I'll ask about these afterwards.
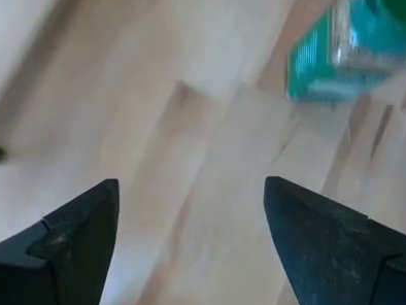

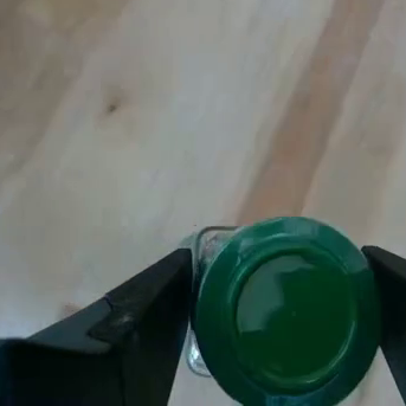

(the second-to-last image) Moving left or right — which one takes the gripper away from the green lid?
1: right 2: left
2
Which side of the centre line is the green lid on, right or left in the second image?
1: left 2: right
2
